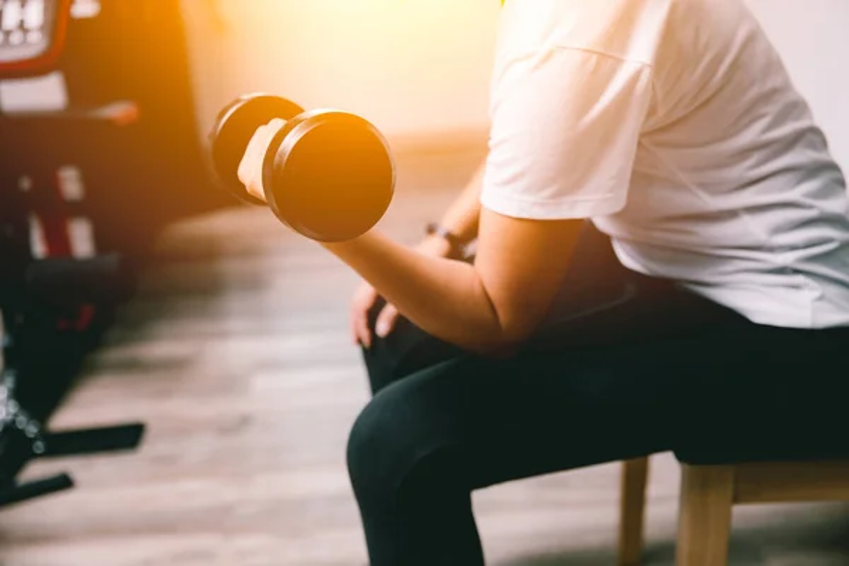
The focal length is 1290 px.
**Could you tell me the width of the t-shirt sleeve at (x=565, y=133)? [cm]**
To fit around the t-shirt sleeve at (x=565, y=133), the fingers should spread 17.3cm.

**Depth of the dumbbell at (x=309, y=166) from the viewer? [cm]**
From the lens, the dumbbell at (x=309, y=166) is about 135.7cm away.

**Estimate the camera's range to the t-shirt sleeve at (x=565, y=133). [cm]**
The camera sees the t-shirt sleeve at (x=565, y=133) at a depth of 138.5cm.

